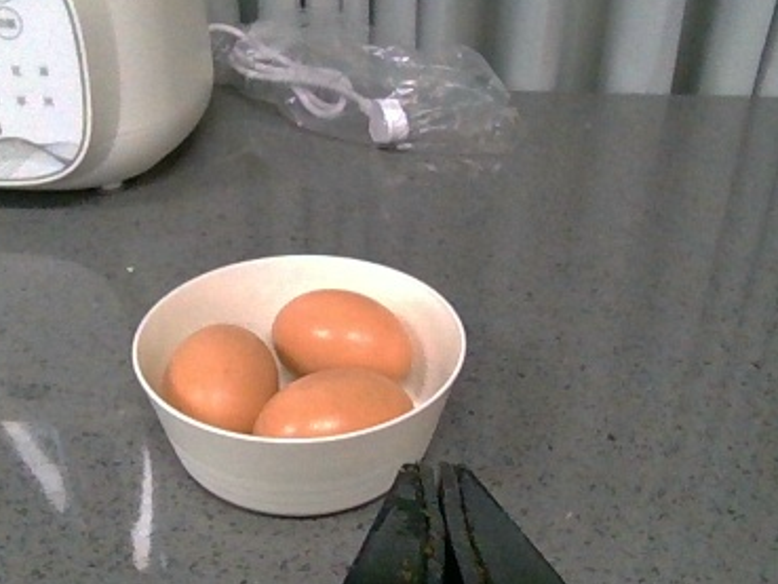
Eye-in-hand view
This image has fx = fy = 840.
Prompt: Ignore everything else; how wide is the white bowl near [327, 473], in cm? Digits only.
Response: 10.8

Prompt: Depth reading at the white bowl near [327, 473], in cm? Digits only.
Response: 26.7

